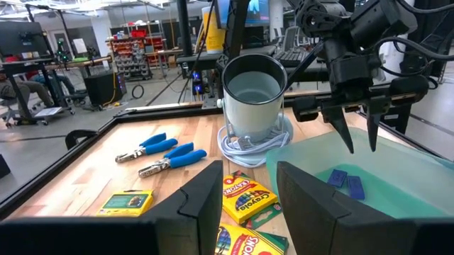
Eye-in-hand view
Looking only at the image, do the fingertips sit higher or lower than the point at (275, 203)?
higher
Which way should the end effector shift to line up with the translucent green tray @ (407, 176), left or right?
right
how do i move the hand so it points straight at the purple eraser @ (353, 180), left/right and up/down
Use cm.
18.3 to the right, then 14.0 down
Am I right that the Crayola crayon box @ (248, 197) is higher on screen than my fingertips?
no
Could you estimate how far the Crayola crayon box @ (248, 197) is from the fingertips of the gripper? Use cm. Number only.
24.0
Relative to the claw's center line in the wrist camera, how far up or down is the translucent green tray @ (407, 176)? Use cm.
11.8 down
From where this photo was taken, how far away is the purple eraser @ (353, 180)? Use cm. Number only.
35.5
